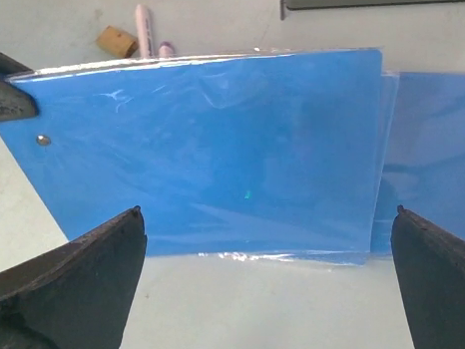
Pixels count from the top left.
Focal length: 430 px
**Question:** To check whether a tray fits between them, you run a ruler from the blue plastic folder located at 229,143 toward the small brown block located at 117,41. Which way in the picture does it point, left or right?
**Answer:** left

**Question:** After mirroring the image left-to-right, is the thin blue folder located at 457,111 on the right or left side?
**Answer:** left

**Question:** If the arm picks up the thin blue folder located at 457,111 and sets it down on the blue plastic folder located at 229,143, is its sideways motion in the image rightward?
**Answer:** no

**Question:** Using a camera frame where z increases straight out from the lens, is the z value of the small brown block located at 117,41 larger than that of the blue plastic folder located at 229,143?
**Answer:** yes

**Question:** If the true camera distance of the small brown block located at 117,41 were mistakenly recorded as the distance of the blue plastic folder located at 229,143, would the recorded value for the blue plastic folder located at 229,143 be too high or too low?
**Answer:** too high

